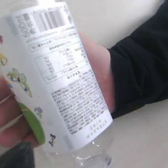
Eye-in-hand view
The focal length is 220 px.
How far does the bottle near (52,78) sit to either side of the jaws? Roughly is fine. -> left 4 centimeters
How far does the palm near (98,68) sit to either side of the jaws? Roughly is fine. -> left 1 centimeter
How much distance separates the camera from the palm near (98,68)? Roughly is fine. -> 22 centimeters
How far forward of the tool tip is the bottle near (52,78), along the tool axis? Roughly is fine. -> 4 centimeters
